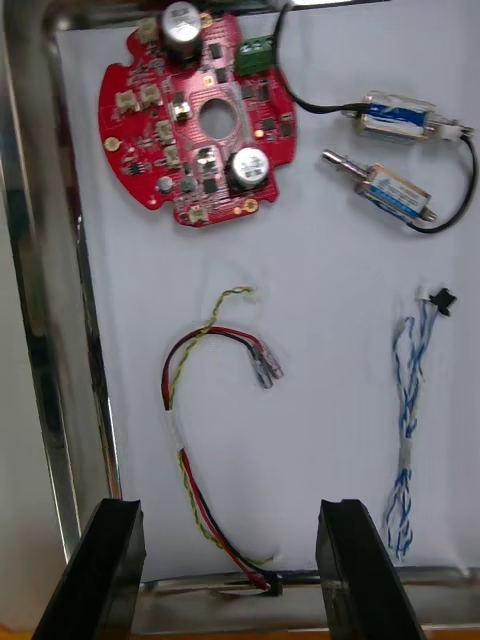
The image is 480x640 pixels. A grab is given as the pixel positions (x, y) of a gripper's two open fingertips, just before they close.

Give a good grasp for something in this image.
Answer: [[317, 149], [463, 241]]

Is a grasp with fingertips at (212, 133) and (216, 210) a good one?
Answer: No

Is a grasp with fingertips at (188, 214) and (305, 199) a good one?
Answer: No

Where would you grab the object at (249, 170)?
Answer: [[210, 144], [277, 198]]

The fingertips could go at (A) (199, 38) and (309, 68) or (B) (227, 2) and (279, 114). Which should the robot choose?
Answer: B

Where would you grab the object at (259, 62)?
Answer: [[217, 8], [289, 109]]

